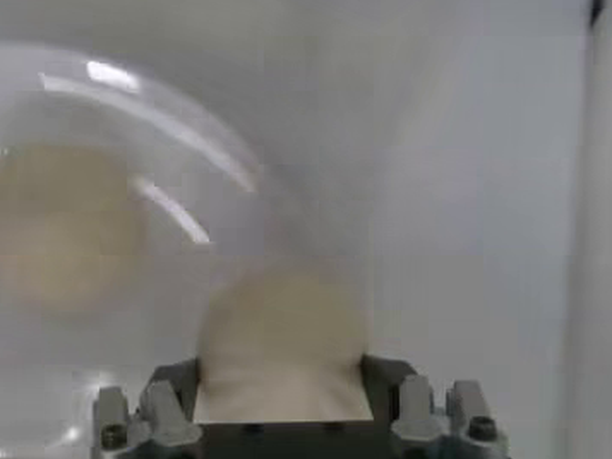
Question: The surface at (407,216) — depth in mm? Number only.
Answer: 345

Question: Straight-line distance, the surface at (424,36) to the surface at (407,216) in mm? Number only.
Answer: 114

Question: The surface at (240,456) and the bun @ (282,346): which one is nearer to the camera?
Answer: surface at (240,456)

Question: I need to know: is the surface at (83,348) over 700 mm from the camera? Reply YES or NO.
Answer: NO

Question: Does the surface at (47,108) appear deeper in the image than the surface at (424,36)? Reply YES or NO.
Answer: NO

